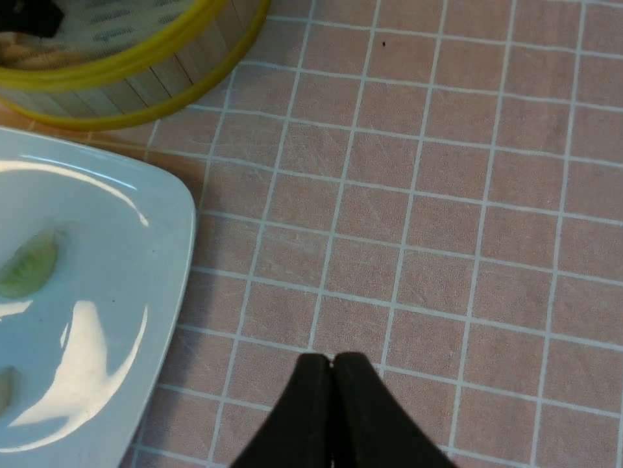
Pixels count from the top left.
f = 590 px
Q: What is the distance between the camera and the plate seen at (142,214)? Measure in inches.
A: 16.2 in
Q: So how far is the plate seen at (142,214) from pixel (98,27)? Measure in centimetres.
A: 14.2 cm
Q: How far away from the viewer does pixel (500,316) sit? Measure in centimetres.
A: 37.0 cm
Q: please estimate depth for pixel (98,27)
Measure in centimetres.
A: 43.0 cm
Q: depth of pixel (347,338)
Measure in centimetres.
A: 37.8 cm
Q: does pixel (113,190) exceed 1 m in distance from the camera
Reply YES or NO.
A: NO
